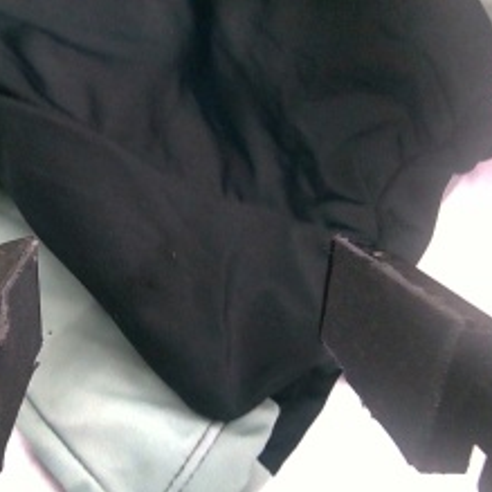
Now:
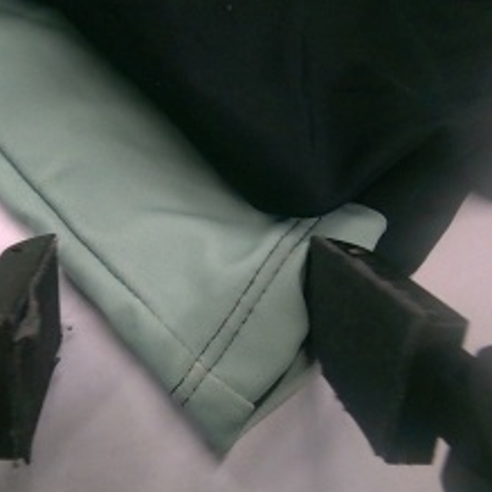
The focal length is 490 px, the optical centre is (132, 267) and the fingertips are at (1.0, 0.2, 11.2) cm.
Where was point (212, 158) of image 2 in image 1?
[154, 366]
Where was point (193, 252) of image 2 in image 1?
[139, 436]
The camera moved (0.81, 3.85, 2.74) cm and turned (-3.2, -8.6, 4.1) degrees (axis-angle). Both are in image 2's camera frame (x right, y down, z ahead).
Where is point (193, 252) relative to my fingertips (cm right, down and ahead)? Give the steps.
In image 1: (139, 436)
Lens distortion: small
Without the rotation = (139, 436) rotated by (3.2, 8.6, -4.1) degrees = (224, 405)
Shift in y = 405 - 252 = 153 px
Pixels from centre = 405 - 267 = 138 px
Depth = (focal length × move down - pixels from centre × move ahead) / shift = (490 × 3.85 - 138 × 2.74) / 153 = (1886.5 - 378.12) / 153 = 1508.38 / 153 = 9.9 cm
Right of the camera = (x - centre x) × depth / focal length = (193 - 132) × 9.9 / 490 = 1.2 cm
Down from the camera = (y - centre y) × depth / focal length = (252 - 267) × 9.9 / 490 = -0.3 cm
Offset = (right, down, depth) - fingertips = (1.2, -0.3, 9.9) - (1.0, 0.2, 11.2) = (0.2, -0.5, -1.3) cm
Between the fingers? yes
